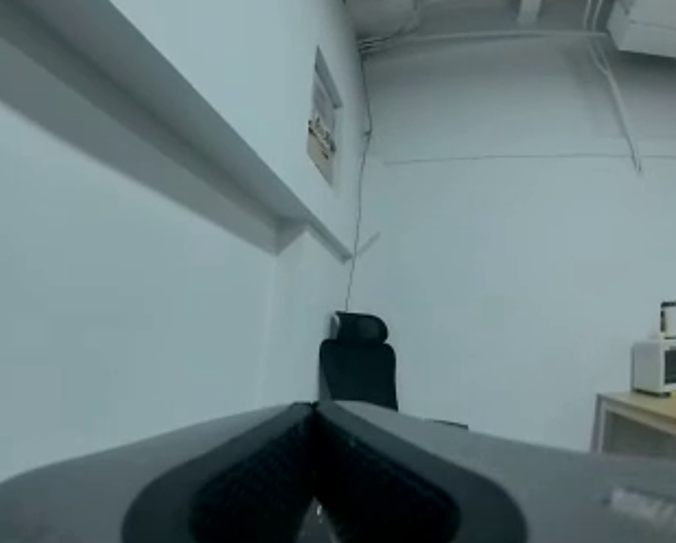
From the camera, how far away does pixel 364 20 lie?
191.3 centimetres

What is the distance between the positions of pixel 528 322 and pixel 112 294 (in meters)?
1.856

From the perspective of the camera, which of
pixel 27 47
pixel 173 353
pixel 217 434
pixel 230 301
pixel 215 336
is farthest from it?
pixel 230 301

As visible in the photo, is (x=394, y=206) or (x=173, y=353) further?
(x=394, y=206)

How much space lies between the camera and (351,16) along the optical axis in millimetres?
1877

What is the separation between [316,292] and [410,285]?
653mm

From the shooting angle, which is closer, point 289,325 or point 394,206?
point 289,325

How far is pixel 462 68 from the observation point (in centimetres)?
202.4

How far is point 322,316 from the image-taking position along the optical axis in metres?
1.535

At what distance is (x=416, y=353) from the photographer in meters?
1.792

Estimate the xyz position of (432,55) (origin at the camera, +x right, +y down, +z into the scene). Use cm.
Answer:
(72.8, -156.6, 209.8)

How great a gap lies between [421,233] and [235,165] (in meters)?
1.310

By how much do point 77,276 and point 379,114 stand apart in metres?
2.110

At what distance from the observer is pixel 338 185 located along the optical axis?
1.604m

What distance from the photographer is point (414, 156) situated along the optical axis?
2003 mm

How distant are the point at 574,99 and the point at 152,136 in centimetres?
247.4

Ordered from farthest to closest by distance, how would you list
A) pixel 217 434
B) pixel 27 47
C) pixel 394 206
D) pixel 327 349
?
1. pixel 394 206
2. pixel 327 349
3. pixel 27 47
4. pixel 217 434

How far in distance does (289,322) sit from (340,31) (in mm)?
1620

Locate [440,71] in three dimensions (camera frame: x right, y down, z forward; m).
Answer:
(0.763, -1.406, 2.061)

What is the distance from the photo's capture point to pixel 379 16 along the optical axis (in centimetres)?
187.4

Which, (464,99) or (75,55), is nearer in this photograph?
(75,55)

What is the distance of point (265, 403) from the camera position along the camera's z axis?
3.898ft

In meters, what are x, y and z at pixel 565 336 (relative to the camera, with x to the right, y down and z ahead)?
(1.223, 0.365, 1.617)
